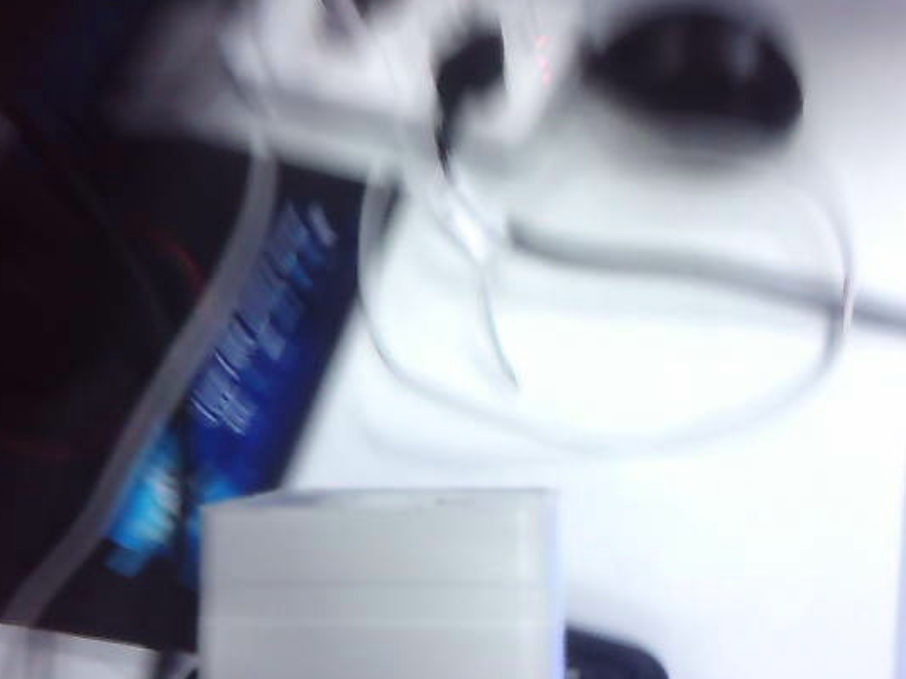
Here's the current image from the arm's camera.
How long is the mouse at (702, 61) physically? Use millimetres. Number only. 99
